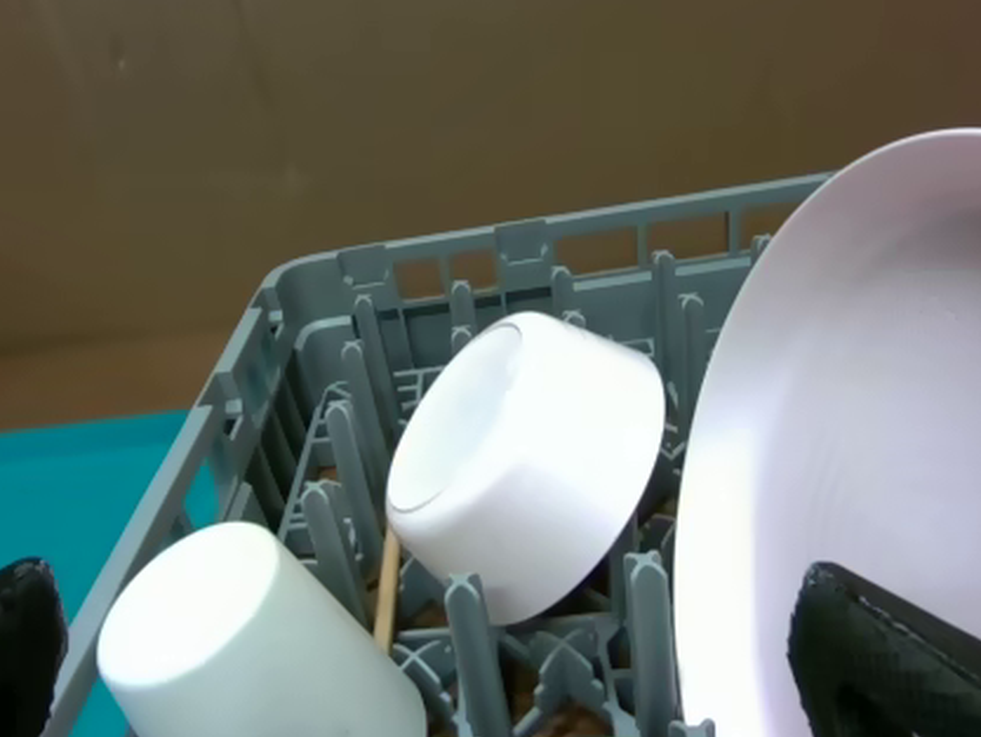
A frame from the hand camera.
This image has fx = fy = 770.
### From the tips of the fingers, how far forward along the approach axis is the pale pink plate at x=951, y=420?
Close to 8.6 cm.

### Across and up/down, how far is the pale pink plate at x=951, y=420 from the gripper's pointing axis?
It's 12.8 cm to the right and 2.7 cm down.

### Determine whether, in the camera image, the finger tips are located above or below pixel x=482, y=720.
The finger tips appear above pixel x=482, y=720 in the camera image.

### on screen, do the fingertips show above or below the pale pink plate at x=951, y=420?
In the picture, the fingertips are below the pale pink plate at x=951, y=420.

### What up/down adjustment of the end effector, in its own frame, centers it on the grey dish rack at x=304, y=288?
The up/down offset of the grey dish rack at x=304, y=288 from the tool axis, in the tool frame, is 10.0 cm down.

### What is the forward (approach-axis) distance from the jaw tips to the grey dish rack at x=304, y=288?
Roughly 35.3 cm ahead of the tips.

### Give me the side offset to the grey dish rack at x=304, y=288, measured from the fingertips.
About 7.4 cm to the left, I think.

